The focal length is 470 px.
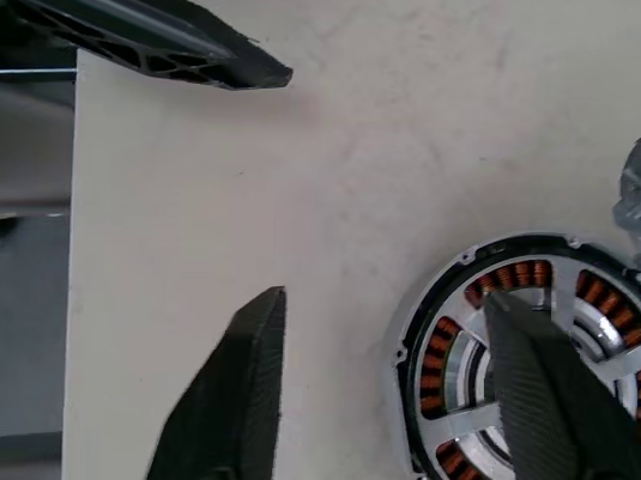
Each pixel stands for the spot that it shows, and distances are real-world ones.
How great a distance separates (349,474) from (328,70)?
140mm

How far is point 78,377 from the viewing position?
0.154 metres

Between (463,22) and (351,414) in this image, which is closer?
(351,414)

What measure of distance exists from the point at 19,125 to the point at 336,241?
0.931 feet

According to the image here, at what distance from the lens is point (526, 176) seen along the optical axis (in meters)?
0.174

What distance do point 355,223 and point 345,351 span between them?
4.4cm

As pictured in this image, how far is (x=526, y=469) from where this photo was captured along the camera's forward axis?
78mm

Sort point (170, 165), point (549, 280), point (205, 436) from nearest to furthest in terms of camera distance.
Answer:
point (205, 436) → point (549, 280) → point (170, 165)

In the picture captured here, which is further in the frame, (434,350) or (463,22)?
(463,22)

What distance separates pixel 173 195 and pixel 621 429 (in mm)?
143

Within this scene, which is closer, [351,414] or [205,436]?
[205,436]

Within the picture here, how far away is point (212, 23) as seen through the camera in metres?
0.128

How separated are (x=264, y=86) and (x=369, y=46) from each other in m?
0.062

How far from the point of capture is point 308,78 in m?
0.177

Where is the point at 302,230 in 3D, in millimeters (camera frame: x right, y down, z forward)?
(-6, -3, 166)

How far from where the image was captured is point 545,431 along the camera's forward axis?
7.1 centimetres

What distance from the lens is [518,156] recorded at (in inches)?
6.93

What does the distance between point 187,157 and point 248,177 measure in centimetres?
2.3

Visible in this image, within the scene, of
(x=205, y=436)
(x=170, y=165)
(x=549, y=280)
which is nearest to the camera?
(x=205, y=436)

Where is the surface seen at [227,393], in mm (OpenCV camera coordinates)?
(-14, 23, 72)

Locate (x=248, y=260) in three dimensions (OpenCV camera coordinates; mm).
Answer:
(-24, 7, 163)

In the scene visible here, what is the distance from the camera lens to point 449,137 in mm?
177

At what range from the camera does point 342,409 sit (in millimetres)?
151
